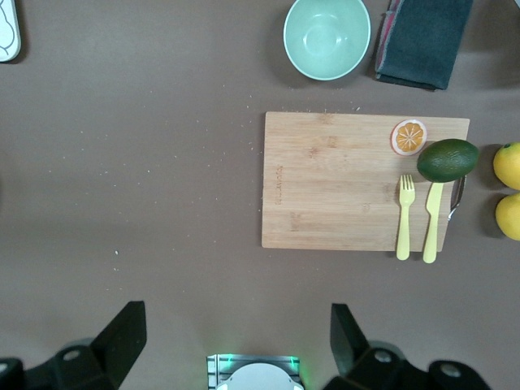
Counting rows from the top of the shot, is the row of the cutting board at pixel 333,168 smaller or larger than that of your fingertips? smaller
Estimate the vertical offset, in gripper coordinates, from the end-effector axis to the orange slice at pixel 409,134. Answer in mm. 119 up
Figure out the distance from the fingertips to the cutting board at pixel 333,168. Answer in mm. 396
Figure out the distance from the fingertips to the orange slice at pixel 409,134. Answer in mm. 447
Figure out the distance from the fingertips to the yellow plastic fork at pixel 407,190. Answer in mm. 442
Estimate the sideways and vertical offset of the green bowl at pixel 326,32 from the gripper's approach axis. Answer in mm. 110 right, 268 up
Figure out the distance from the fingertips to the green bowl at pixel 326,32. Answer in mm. 441
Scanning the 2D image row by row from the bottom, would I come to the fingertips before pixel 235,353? no
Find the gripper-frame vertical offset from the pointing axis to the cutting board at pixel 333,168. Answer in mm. 64 up
